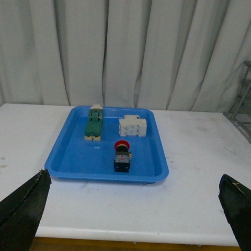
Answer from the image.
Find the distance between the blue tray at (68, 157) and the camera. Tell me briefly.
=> Around 20.1 in.
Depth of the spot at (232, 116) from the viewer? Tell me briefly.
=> The camera is 28.6 in from the spot at (232, 116).
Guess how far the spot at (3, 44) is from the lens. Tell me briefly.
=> Its depth is about 24.0 in.
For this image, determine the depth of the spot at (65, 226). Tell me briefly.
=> 13.8 in from the camera.
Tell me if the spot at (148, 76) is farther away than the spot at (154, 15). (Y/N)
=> Y
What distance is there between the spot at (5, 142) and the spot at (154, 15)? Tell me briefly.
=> Around 21.1 in, point to point.
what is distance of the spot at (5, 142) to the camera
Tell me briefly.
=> It's roughly 21.6 in from the lens.
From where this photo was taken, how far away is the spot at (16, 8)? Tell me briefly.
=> Its depth is about 22.0 in.
